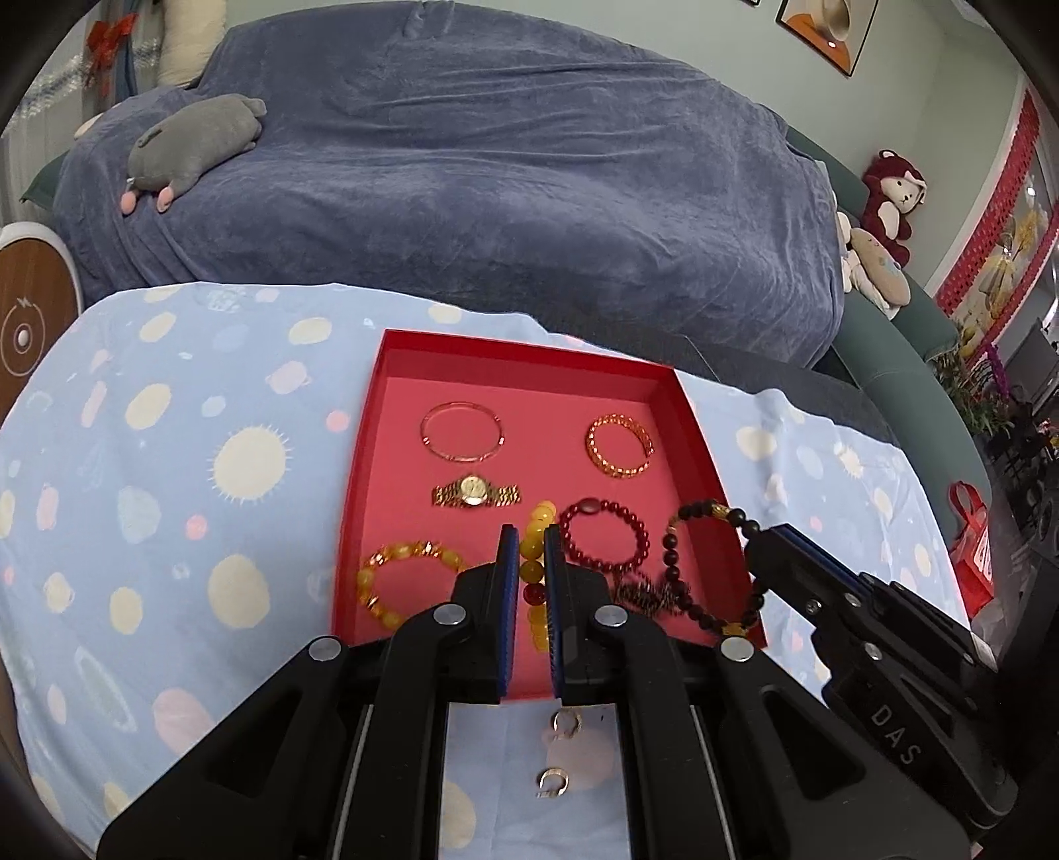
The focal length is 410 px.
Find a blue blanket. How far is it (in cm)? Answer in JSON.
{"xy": [483, 159], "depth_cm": 84.9}
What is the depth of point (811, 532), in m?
0.323
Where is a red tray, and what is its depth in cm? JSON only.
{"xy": [546, 395], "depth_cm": 34.4}
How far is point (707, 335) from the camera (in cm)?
94.0
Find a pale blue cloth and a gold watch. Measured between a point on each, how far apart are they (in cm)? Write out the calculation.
Pale blue cloth: at (218, 407), depth ~ 25.7 cm
Gold watch: at (468, 491), depth ~ 25.8 cm
Gap across the image ~ 21.8 cm
Depth gap = 25.8 - 25.7 = 0.1 cm
Distance = sqrt(gap across the image**2 + depth gap**2) = sqrt(21.8**2 + 0.1**2) = 21.8 cm
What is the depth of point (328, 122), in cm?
79.7
